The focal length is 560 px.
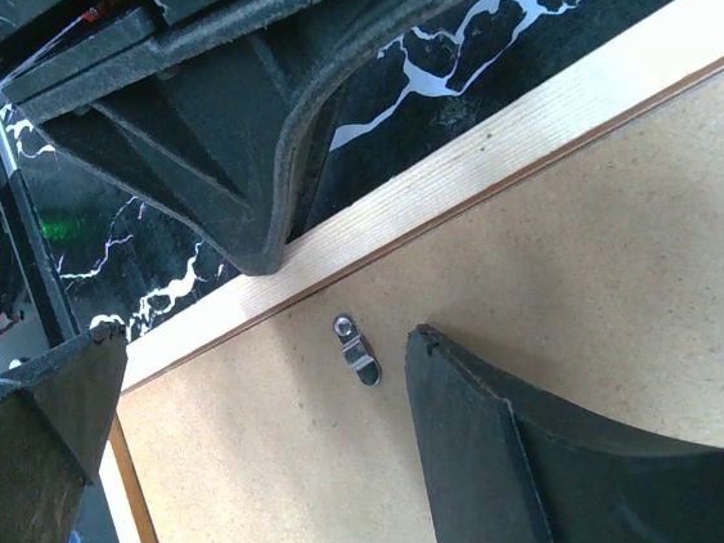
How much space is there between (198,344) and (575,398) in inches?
4.65

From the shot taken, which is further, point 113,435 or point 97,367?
point 113,435

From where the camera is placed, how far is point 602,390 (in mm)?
135

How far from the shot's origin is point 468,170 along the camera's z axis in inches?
5.41

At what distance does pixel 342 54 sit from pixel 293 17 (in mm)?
11

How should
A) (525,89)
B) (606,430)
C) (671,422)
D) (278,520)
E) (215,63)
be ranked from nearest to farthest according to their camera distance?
(606,430) < (215,63) < (671,422) < (525,89) < (278,520)

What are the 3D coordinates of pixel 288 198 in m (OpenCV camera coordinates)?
(-0.018, -0.017, 0.131)

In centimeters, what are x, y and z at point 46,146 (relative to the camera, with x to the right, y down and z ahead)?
(-16.2, -6.5, 26.7)

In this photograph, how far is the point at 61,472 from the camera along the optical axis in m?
0.100

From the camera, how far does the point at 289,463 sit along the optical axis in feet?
0.599

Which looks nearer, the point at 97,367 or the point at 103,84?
the point at 103,84

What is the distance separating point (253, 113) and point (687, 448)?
0.289 ft

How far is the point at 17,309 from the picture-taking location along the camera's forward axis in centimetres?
28.4

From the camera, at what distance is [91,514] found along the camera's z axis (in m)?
0.270

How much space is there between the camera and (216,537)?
202 mm

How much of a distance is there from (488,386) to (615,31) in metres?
0.094

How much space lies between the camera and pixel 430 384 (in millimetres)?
126

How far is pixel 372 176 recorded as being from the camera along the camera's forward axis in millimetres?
174

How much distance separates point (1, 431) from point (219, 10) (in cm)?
7.2

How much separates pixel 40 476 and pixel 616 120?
13.4 centimetres

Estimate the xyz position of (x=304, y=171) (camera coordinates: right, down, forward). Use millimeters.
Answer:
(-15, -26, 143)

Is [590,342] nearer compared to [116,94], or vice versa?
[116,94]

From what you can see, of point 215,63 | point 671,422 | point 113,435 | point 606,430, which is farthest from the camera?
point 113,435
